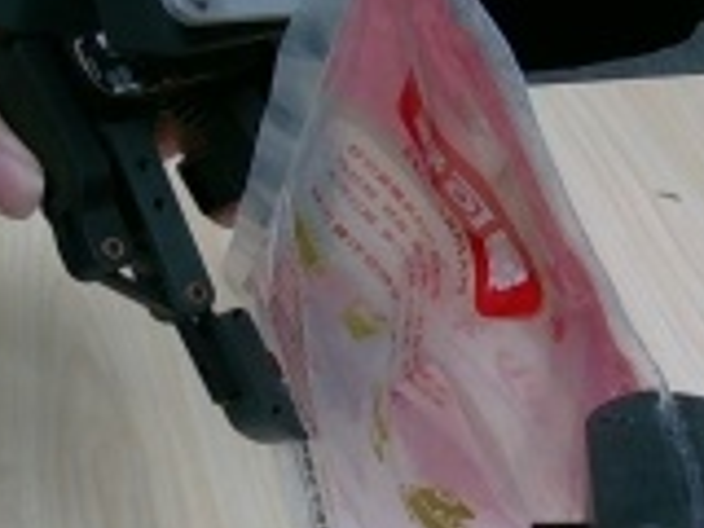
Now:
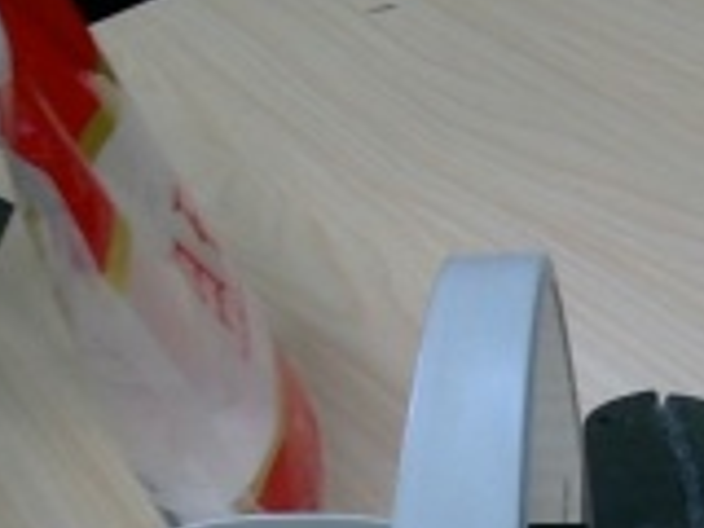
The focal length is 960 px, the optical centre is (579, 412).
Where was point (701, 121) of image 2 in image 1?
out of view
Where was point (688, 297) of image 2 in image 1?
out of view
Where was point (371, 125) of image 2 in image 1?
[633, 322]
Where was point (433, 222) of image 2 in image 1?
hidden
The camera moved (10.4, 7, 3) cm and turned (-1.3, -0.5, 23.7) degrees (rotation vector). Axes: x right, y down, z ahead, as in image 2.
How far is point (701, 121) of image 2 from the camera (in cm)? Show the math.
In image 1: out of view, so can't triangulate
Estimated depth: about 42.7 cm
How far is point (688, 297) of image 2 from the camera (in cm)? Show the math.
In image 1: out of view, so can't triangulate
Estimated depth: about 35.8 cm
